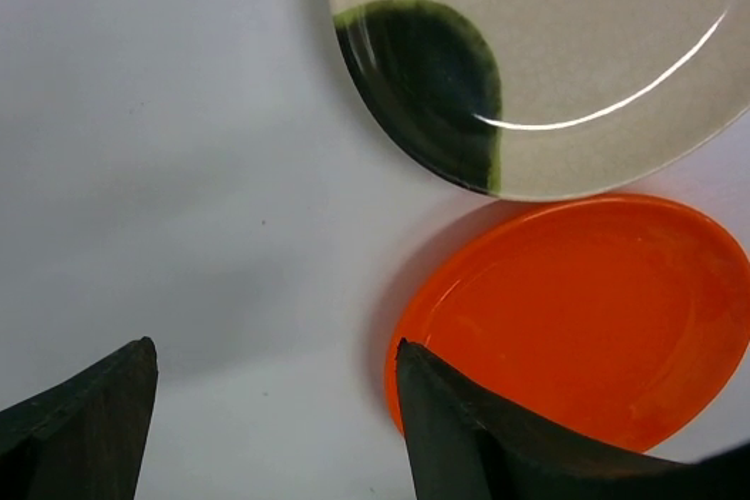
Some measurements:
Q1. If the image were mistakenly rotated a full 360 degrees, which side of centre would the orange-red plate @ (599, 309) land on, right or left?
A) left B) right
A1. B)

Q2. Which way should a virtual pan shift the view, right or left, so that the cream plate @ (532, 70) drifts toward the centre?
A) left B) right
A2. B)

